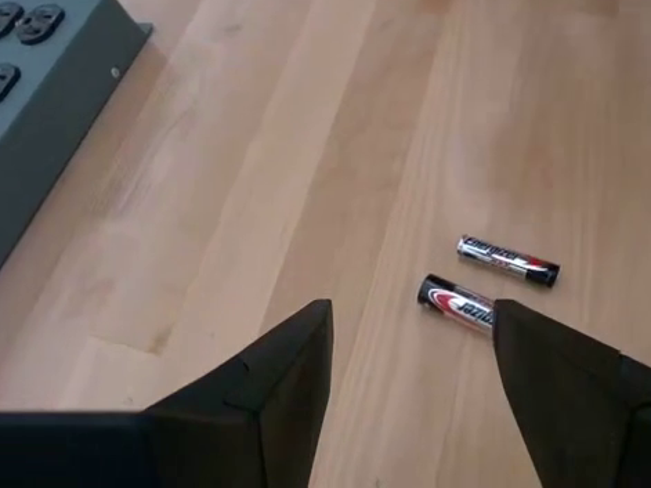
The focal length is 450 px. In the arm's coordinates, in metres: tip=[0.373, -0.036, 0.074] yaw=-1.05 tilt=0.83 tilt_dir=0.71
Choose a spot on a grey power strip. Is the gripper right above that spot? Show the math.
Grey power strip: at (33, 64)
Going straight down, the gripper lands at: (447, 380)
Offset right in the image ≈ -0.240 m
Offset up in the image ≈ 0.192 m
Image right, in the arm's axes = (cos(yaw), sin(yaw)) = (cos(-1.05), sin(-1.05)) = (0.498, -0.867)
Image up, in the arm's axes = (-sin(yaw), cos(yaw)) = (0.867, 0.498)
Move = offset right × image right + offset up × image up = -0.240 × (0.498, -0.867) + 0.192 × (0.867, 0.498) = (0.047, 0.304) m
Goal = tip + move = (0.373, -0.036) + (0.047, 0.304) = (0.420, 0.268) m
Distance to move = √(0.047² + 0.304²) = 0.308 m
Lined up (within 0.02 m)? 0.308 ≥ 0.02, so no
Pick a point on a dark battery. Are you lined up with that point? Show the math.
Dark battery: at (528, 267)
Going straight down, the gripper lands at: (447, 380)
Offset right in the image ≈ 0.038 m
Offset up in the image ≈ 0.044 m
Image right, in the arm's axes = (cos(yaw), sin(yaw)) = (cos(-1.05), sin(-1.05)) = (0.498, -0.867)
Image up, in the arm's axes = (-sin(yaw), cos(yaw)) = (0.867, 0.498)
Move = offset right × image right + offset up × image up = 0.038 × (0.498, -0.867) + 0.044 × (0.867, 0.498) = (0.057, -0.011) m
Goal = tip + move = (0.373, -0.036) + (0.057, -0.011) = (0.430, -0.047) m
Distance to move = √(0.057² + (-0.011)²) = 0.058 m
Lined up (within 0.02 m)? 0.058 ≥ 0.02, so no
